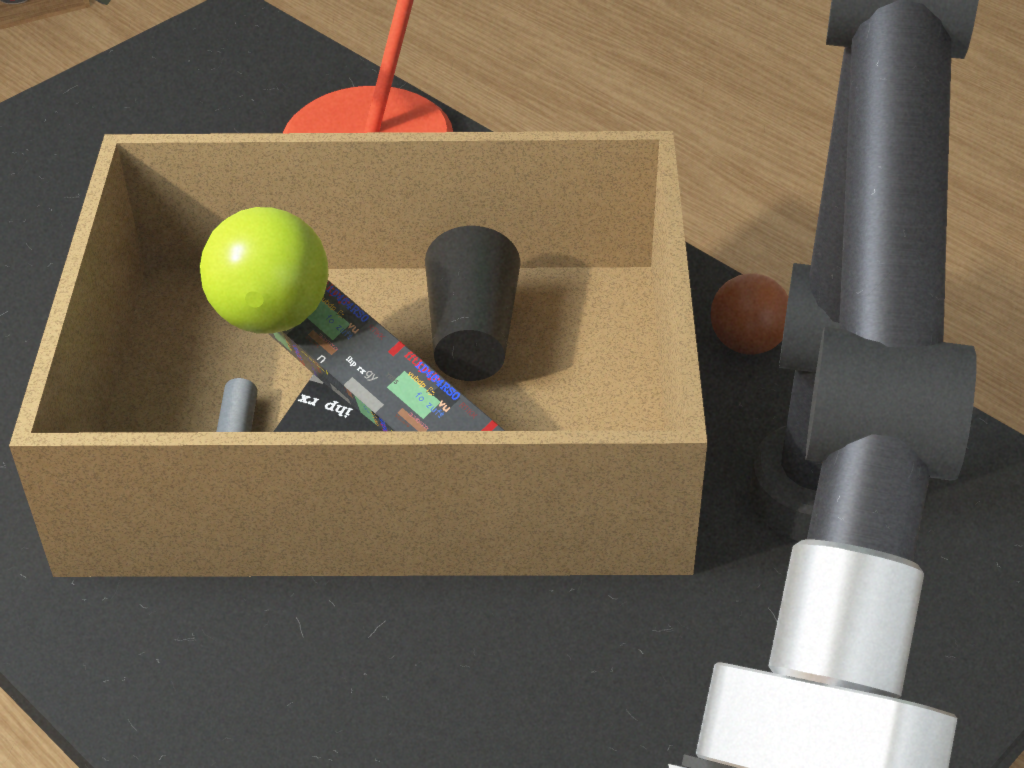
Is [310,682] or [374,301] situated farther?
[374,301]

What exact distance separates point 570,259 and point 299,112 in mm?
283

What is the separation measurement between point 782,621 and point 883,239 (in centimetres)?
17.8

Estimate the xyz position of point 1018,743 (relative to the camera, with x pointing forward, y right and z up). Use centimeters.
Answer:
(92.9, 28.9, -20.5)

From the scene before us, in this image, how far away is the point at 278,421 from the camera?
3.633ft

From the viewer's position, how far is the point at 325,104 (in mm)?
1344

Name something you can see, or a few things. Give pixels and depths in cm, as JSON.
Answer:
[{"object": "ball", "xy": [750, 313], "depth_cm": 111.3}]

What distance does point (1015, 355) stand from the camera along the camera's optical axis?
2.232 meters

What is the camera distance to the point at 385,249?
120.6 centimetres

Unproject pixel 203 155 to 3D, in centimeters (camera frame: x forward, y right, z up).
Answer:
(114.6, -21.7, 16.1)

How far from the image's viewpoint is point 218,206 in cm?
117.8

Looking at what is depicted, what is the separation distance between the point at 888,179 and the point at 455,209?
0.486 meters

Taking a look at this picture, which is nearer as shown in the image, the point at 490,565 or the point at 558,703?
the point at 558,703

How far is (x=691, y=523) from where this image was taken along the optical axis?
978 millimetres

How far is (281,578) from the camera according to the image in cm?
101.5

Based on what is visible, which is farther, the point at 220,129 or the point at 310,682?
the point at 220,129

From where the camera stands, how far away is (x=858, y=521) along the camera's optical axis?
0.708m

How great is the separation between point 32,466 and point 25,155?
465mm
